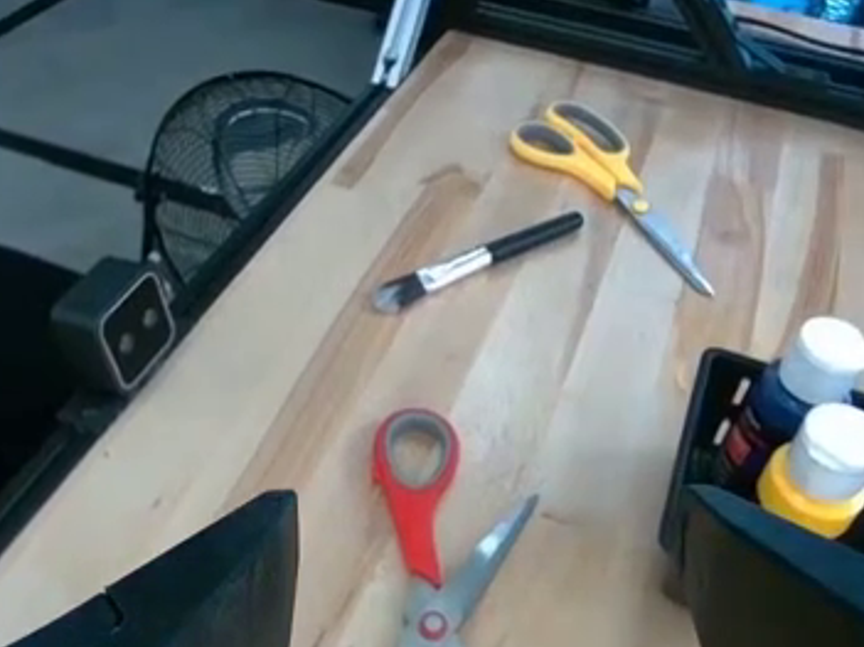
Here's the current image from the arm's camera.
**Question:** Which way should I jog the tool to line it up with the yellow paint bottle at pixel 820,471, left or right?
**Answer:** Right.

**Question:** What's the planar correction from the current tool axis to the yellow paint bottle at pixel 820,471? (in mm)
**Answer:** 115 mm right / 57 mm down.

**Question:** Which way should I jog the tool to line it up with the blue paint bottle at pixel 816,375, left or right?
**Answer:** Right.

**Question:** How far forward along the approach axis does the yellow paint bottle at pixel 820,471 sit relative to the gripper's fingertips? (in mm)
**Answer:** 137 mm.

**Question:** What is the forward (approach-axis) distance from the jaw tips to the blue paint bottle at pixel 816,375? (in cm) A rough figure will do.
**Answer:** 18 cm.

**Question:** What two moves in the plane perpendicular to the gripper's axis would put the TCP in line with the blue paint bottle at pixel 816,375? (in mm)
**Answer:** 127 mm right / 37 mm down.

